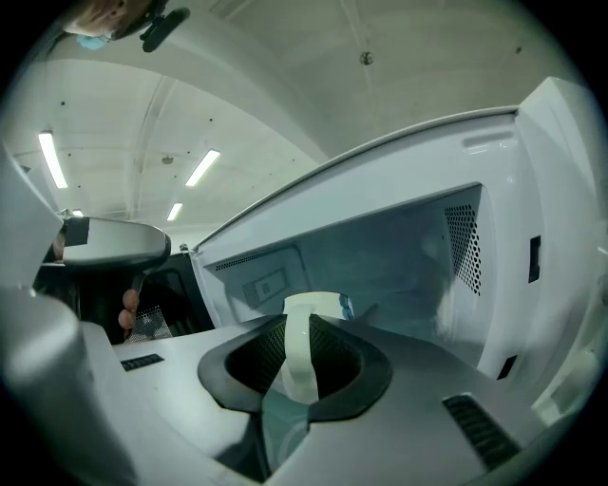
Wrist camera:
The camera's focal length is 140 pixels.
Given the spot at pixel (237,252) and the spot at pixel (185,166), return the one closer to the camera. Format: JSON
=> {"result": "spot at pixel (237,252)"}
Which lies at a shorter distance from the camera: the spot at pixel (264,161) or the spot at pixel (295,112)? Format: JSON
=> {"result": "spot at pixel (295,112)"}
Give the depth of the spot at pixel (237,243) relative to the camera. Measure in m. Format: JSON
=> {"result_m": 0.12}
